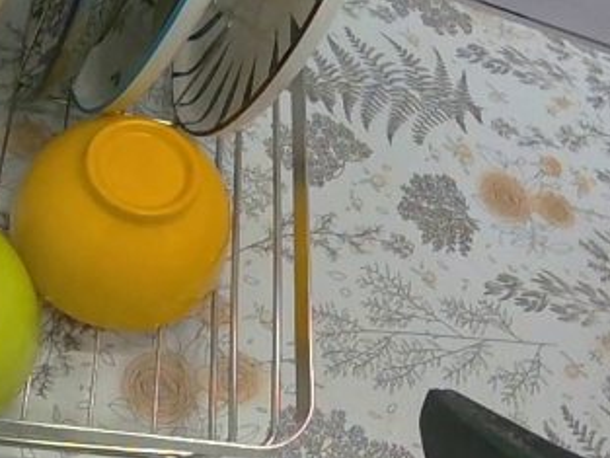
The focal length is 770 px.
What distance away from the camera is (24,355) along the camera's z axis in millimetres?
310

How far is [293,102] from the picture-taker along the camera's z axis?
0.368 meters

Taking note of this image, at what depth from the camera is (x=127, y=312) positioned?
34.7cm

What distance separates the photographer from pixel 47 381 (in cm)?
35.8

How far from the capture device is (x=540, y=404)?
471mm

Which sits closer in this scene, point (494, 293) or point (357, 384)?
point (357, 384)

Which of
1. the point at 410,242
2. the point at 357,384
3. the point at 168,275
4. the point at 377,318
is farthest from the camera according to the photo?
the point at 410,242

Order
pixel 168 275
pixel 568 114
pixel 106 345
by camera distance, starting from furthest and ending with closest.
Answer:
pixel 568 114 > pixel 106 345 > pixel 168 275

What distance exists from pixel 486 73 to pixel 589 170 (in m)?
0.105

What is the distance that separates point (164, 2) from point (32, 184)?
11.0 cm

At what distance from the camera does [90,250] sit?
0.329 metres

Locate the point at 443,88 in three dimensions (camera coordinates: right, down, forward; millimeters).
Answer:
(98, -99, 584)

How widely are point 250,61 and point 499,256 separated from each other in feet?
0.732

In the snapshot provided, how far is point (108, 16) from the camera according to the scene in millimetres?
322

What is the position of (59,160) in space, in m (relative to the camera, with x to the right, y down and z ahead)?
(-0.111, -0.031, 0.339)

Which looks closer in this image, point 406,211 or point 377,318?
point 377,318

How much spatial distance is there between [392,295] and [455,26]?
258 millimetres

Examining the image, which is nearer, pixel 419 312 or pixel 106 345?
pixel 106 345

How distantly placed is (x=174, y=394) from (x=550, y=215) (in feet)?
1.014

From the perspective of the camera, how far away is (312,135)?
50.9 cm

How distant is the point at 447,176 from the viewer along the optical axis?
53.9cm

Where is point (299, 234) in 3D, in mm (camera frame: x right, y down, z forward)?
(-3, 3, 327)

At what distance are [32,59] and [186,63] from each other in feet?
0.432
